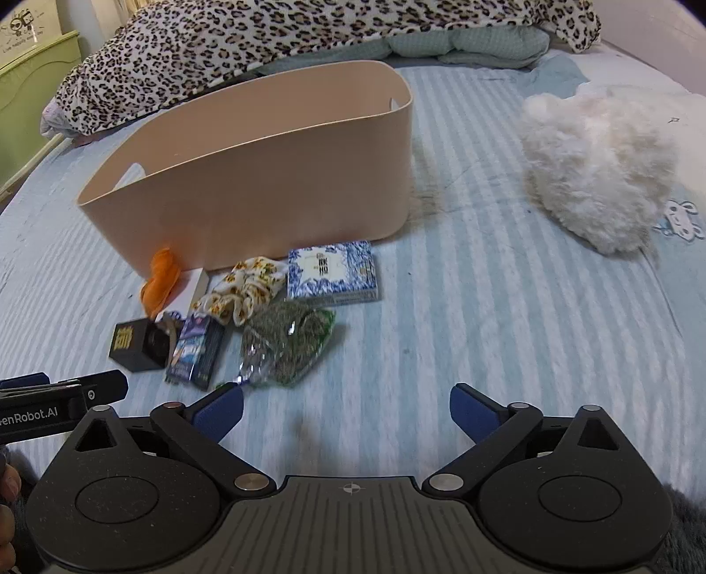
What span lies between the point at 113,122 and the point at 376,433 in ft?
3.211

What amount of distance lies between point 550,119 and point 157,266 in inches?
13.27

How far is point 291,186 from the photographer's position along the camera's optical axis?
0.686 ft

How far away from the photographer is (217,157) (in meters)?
0.179

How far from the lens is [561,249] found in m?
0.243

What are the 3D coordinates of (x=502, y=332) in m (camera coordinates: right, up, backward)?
(0.106, -0.015, -0.214)

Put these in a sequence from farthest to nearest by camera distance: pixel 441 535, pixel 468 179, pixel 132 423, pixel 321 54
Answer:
pixel 321 54 > pixel 468 179 > pixel 132 423 > pixel 441 535

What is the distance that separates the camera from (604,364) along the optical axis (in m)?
0.186

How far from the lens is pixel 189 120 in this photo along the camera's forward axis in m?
0.317

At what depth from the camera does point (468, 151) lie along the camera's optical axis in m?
0.336

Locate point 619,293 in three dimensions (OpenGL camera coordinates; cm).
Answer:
(22.9, 1.5, -21.3)

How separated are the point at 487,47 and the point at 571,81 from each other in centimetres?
20.1

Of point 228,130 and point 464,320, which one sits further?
point 228,130

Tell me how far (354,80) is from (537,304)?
0.963ft

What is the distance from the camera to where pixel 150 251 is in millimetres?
244

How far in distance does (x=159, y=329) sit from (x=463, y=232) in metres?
0.263

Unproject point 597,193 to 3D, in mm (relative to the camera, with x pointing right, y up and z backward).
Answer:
(199, 95, -199)

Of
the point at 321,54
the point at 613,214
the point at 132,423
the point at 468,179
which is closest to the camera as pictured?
the point at 132,423

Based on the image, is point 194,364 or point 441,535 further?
point 194,364

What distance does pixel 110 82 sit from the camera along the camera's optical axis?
0.528m

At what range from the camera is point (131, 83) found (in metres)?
0.541

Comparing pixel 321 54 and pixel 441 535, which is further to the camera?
pixel 321 54

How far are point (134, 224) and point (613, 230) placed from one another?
39.3cm
